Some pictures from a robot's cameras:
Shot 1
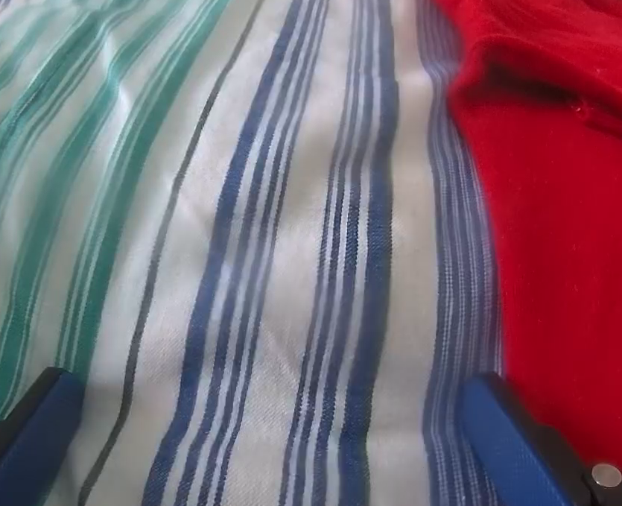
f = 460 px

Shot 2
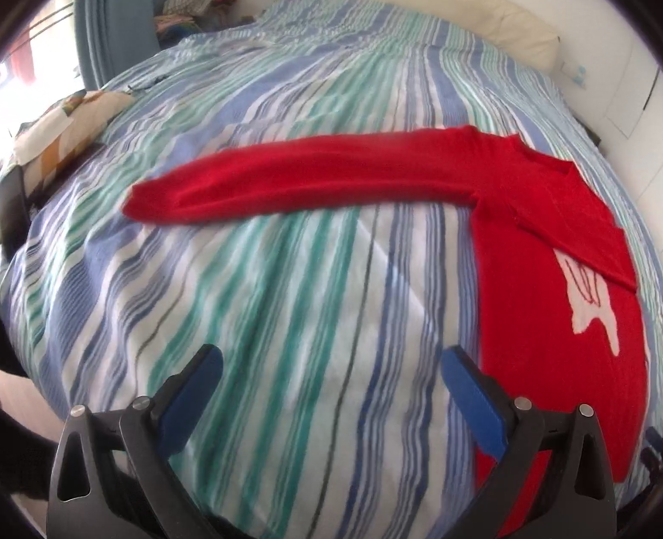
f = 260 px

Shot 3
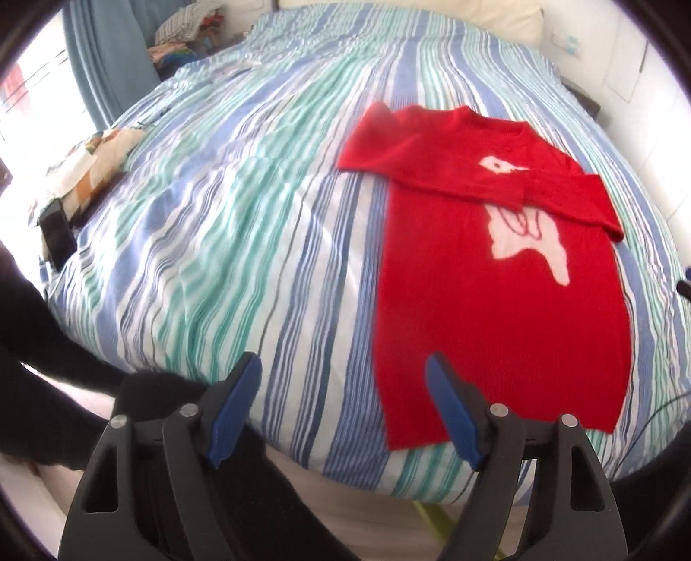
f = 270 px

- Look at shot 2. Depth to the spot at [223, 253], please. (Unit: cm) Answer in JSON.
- {"answer_cm": 17.3}
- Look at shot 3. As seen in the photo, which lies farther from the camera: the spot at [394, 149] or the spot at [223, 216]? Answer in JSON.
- {"answer": "spot at [394, 149]"}
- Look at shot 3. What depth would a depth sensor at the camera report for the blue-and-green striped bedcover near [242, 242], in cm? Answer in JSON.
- {"answer_cm": 23.8}
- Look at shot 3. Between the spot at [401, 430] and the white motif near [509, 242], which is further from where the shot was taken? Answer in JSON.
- {"answer": "white motif near [509, 242]"}
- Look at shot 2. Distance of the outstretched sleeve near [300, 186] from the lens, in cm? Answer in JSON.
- {"answer_cm": 20.1}
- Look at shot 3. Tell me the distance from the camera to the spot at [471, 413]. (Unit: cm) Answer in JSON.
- {"answer_cm": 7.2}
